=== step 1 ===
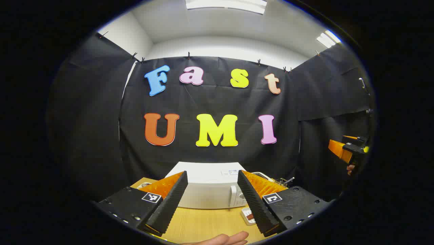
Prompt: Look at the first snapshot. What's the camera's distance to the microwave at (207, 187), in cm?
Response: 37.8 cm or so.

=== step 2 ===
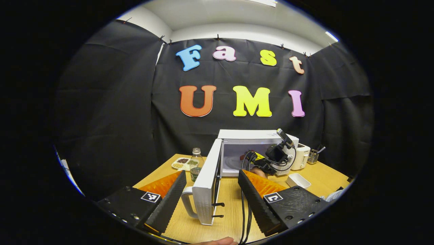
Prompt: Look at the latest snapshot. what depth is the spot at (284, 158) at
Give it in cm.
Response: Approximately 32.4 cm.

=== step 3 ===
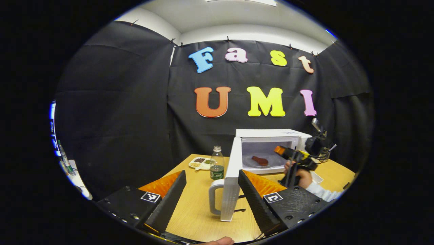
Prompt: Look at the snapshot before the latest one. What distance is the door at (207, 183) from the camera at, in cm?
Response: That's 13.8 cm.

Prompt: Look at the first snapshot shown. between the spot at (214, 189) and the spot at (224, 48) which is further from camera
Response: The farther one is the spot at (224, 48).

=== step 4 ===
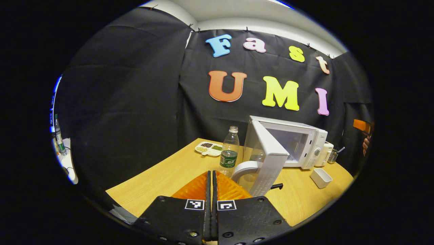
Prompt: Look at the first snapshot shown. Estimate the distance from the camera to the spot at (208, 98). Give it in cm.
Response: Roughly 88.9 cm from the viewpoint.

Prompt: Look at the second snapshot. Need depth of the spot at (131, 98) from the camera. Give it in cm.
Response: Looks like 58.4 cm.

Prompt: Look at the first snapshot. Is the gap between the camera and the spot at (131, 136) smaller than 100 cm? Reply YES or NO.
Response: YES

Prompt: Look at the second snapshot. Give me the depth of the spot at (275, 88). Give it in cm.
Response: 82.6 cm, roughly.

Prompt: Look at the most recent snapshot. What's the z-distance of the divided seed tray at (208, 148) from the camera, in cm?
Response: I'd say 56.1 cm.

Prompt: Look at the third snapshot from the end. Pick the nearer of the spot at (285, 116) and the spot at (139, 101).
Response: Looks like the spot at (139, 101).

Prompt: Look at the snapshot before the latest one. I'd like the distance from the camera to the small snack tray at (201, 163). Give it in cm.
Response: It's roughly 58.6 cm from the lens.

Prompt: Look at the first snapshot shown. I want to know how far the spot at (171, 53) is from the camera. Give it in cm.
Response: It's about 90.5 cm away.

